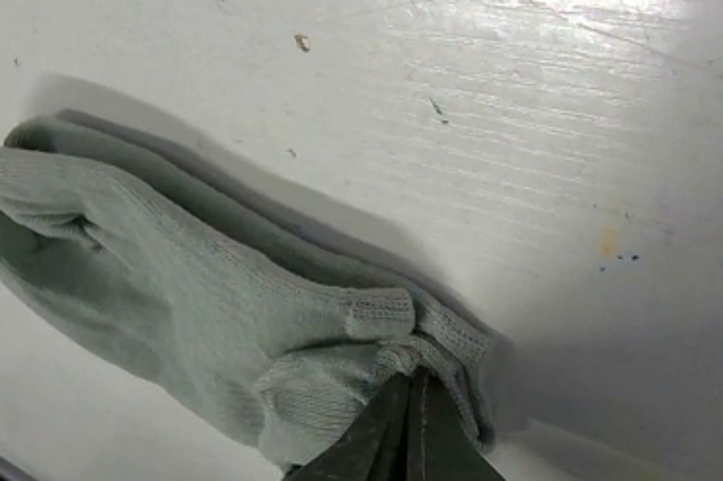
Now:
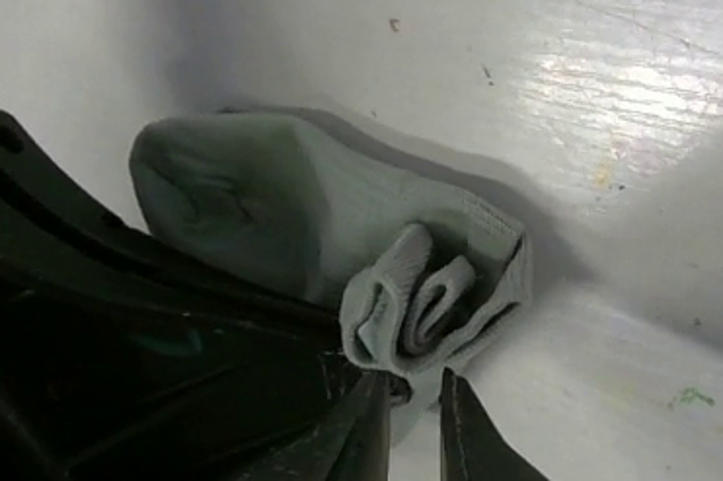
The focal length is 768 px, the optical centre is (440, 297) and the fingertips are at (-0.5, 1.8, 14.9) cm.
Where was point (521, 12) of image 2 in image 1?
[477, 29]
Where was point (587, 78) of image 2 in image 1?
[580, 119]
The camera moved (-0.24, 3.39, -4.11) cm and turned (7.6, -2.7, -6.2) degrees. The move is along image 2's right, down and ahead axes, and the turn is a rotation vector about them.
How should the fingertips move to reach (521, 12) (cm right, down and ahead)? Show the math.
In image 1: (477, 29)
Lens distortion: small
Without the rotation = (477, 29) rotated by (-7.6, 2.7, 6.2) degrees = (534, 145)
Shift in y = 145 − 12 = 133 px
Pixels from centre = 145 − 297 = -152 px
Depth = (focal length × move down − pixels from centre × move ahead) / shift = (768 × 3.39 − (-152) × (-4.11)) / 133 = (2603.52 − 624.72) / 133 = 1978.8 / 133 = 14.9 cm
Right of the camera = (x − centre x) × depth / focal length = (521 − 440) × 14.9 / 768 = 1.6 cm
Down from the camera = (y − centre y) × depth / focal length = (12 − 297) × 14.9 / 768 = -5.5 cm
Offset = (right, down, depth) − fingertips = (1.6, -5.5, 14.9) − (-0.5, 1.8, 14.9) = (2.1, -7.3, 0.0) cm
Between the fingers? no
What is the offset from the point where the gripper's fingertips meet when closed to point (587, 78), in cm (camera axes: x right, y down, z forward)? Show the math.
In image 1: (580, 119)
Lens distortion: small
Without the rotation = (580, 119) rotated by (-7.6, 2.7, 6.2) degrees = (627, 240)
Shift in y = 240 − 78 = 162 px
Pixels from centre = 240 − 297 = -57 px
Depth = (focal length × move down − pixels from centre × move ahead) / shift = (768 × 3.39 − (-57) × (-4.11)) / 162 = (2603.52 − 234.27) / 162 = 2369.25 / 162 = 14.6 cm
Right of the camera = (x − centre x) × depth / focal length = (587 − 440) × 14.6 / 768 = 2.8 cm
Down from the camera = (y − centre y) × depth / focal length = (78 − 297) × 14.6 / 768 = -4.2 cm
Offset = (right, down, depth) − fingertips = (2.8, -4.2, 14.6) − (-0.5, 1.8, 14.9) = (3.3, -6.0, -0.3) cm
Between the fingers? no
